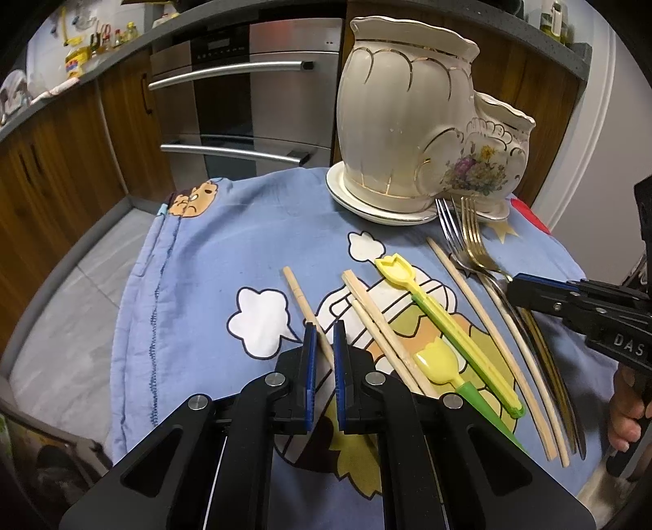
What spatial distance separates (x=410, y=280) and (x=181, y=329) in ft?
0.46

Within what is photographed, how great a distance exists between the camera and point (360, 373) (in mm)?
85

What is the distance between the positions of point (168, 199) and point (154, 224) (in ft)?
0.13

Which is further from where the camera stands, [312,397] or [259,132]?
[259,132]

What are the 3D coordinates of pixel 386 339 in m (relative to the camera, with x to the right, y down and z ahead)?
(0.032, 0.038, 0.130)

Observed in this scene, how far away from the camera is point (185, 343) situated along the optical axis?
114mm

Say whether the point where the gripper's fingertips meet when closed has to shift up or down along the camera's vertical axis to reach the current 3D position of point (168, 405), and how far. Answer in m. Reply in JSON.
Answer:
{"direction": "down", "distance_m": 0.031}

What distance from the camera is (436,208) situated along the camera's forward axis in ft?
0.58

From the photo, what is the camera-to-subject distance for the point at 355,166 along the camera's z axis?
0.527ft

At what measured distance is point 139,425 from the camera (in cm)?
7.9

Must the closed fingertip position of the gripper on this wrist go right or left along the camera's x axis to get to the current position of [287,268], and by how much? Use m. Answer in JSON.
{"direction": "left", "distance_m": 0.024}

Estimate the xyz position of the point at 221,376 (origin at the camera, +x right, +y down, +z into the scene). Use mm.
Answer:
(-51, 52, 107)

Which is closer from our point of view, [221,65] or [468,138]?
[468,138]

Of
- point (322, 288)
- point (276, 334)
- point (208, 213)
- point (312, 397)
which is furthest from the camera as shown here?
point (208, 213)

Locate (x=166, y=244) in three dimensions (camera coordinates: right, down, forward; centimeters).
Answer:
(-11.5, -1.8, 15.4)

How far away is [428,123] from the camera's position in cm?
11.4

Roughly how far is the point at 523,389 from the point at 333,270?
0.478ft

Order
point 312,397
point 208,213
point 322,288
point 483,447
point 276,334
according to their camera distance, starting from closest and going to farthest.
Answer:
1. point 483,447
2. point 312,397
3. point 276,334
4. point 322,288
5. point 208,213

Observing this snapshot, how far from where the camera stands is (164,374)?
10.1 centimetres

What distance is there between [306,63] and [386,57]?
357 mm

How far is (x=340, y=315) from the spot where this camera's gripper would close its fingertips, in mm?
14

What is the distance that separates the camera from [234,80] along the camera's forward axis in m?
0.41

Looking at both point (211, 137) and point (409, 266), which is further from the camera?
point (211, 137)

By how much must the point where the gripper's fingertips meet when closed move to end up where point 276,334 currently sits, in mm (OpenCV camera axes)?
(-25, -1, -4)

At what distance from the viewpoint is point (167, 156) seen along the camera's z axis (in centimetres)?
65.5

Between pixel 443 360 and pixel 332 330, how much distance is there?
2.49 inches

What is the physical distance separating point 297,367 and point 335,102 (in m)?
0.47
